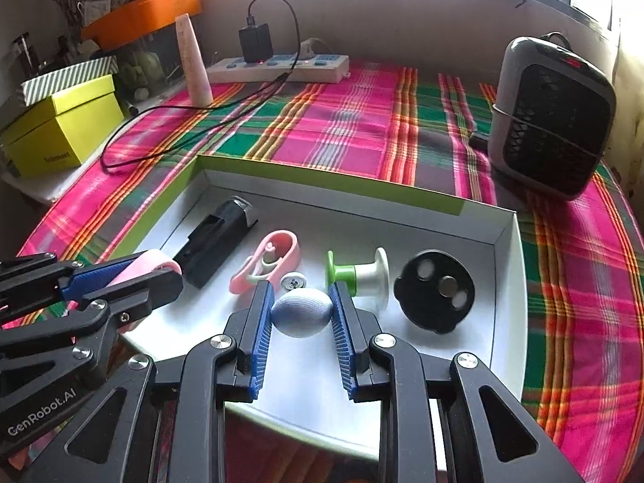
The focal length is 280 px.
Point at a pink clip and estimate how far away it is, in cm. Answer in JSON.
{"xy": [277, 255], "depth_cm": 16.4}
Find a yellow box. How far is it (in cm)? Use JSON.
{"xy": [75, 124], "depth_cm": 30.6}
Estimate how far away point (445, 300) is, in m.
0.12
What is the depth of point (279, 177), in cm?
19.5
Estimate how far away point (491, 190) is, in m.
0.19
